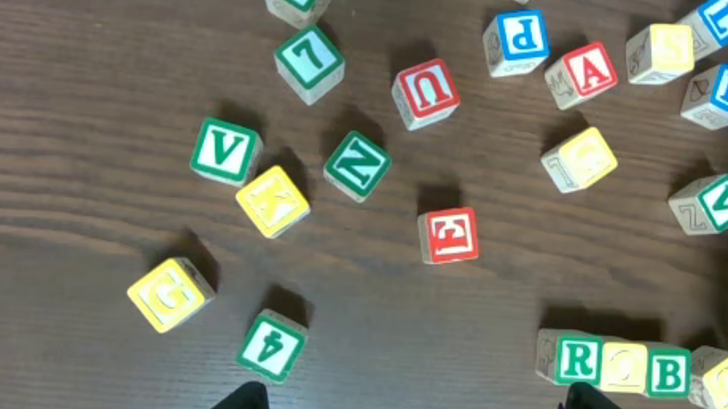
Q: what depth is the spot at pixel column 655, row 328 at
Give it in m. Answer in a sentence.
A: The camera sees the spot at pixel column 655, row 328 at a depth of 0.335m.
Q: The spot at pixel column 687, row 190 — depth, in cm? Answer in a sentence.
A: The depth of the spot at pixel column 687, row 190 is 33.4cm.
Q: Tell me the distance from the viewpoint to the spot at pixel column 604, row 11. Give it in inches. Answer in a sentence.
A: The spot at pixel column 604, row 11 appears at a camera distance of 14.0in.
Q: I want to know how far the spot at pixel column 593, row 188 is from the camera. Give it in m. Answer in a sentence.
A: The spot at pixel column 593, row 188 sits 0.341m from the camera.
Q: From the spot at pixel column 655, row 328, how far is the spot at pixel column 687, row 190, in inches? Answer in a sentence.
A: The spot at pixel column 655, row 328 and the spot at pixel column 687, row 190 are 3.8in apart.
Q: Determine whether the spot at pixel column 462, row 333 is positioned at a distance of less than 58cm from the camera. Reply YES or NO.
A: YES
